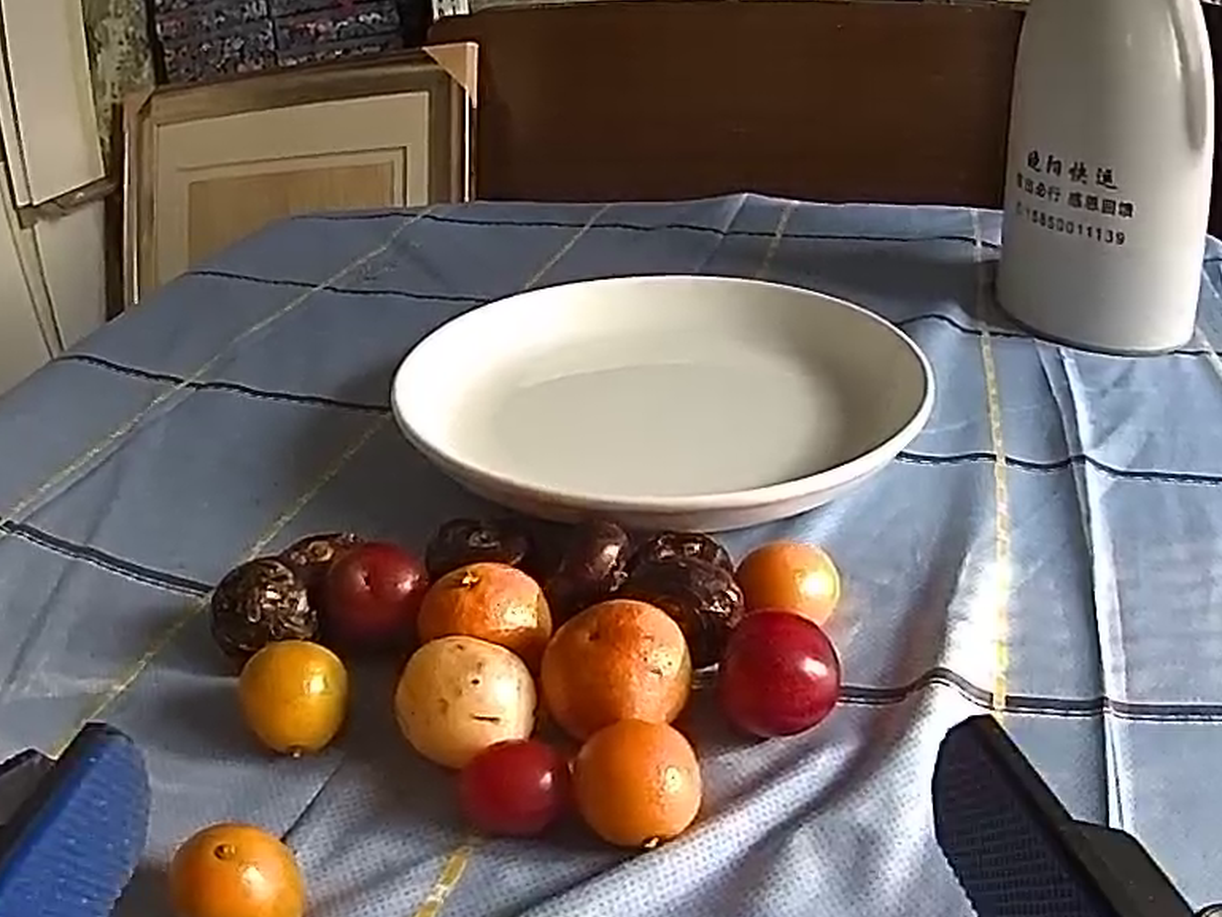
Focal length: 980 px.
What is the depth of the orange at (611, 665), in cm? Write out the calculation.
Actual size ≈ 4.6 cm
Endpoints: (541, 681), (687, 650)
Size in the image = √((687 - 541)² + (681 - 650)²) = 149 px
Depth = focal length × actual size / size in the image = 980 × 4.6 / 149 = 30.3 cm
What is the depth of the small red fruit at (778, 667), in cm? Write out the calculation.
Actual size ≈ 3.9 cm
Endpoints: (778, 611), (778, 735)
Size in the image = 735 - 611 = 124 px
Depth = focal length × actual size / size in the image = 980 × 3.9 / 124 = 30.8 cm
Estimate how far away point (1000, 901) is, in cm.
9.2
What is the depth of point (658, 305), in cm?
57.4
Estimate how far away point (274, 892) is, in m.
0.23
